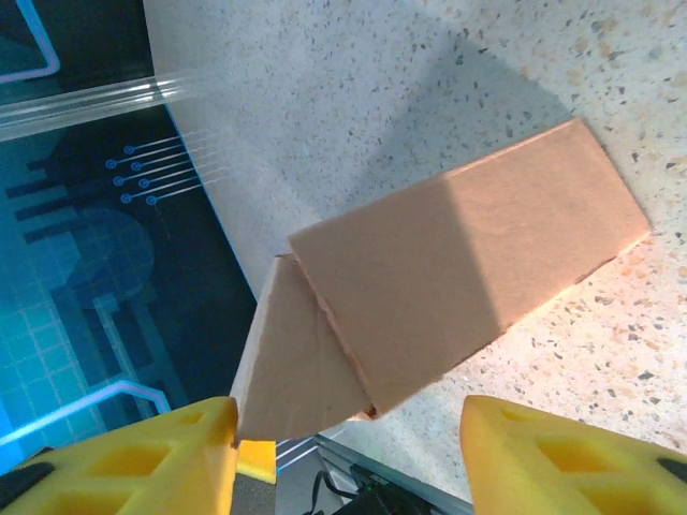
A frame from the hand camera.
> Distance from camera: which is greater, pixel [43, 16] or pixel [47, 264]?
pixel [47, 264]
> What's the distance to pixel [88, 63] from the camera position? [m] No need to be exact. Digits only.
0.72
> At what distance from the camera does pixel [49, 394] appear? [m] No need to be exact. Digits only.
0.66
